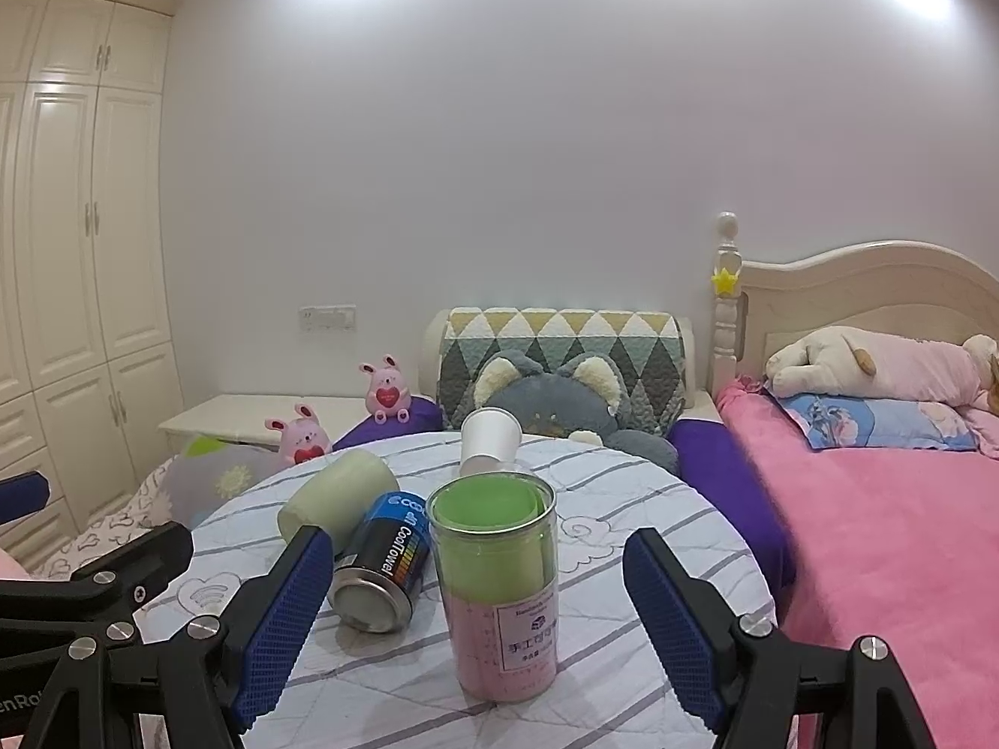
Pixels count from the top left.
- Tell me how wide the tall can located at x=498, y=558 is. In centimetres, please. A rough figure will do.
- Approx. 6 centimetres
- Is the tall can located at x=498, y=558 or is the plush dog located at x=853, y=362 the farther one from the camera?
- The plush dog
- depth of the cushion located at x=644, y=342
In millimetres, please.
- Approx. 1144 millimetres
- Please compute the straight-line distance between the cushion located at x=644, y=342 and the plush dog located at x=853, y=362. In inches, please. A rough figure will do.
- Approx. 23 inches
